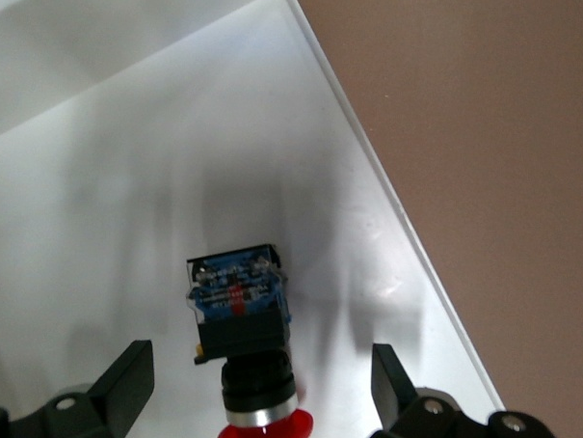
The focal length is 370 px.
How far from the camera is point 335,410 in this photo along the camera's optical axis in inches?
6.65

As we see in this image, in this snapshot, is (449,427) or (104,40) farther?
(104,40)

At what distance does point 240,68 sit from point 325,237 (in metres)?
0.090

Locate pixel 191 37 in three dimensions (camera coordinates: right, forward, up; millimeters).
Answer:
(-49, 179, 88)

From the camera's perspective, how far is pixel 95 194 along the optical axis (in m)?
0.181

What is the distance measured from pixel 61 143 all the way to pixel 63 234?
0.149 feet

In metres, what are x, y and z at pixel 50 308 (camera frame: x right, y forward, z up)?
(-0.118, 0.181, -0.044)

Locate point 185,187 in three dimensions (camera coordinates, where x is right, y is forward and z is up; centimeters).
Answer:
(-5.1, 17.8, 1.5)

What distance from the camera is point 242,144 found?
0.176 metres

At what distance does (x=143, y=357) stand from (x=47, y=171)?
108 mm

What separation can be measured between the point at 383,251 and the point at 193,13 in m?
0.137

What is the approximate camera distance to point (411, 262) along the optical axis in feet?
0.544

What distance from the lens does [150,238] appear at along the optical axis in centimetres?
17.9

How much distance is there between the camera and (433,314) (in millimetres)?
164

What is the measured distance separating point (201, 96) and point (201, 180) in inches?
1.59

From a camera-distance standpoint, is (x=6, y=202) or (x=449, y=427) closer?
(x=449, y=427)

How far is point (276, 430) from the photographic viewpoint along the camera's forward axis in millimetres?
143

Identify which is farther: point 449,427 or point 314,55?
point 314,55

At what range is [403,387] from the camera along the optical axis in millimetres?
116

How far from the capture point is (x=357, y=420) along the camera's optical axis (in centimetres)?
16.8

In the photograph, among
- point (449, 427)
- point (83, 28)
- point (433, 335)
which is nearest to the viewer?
point (449, 427)

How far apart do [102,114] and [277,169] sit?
9.1 cm

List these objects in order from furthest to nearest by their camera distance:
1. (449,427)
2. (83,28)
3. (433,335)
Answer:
(433,335)
(83,28)
(449,427)
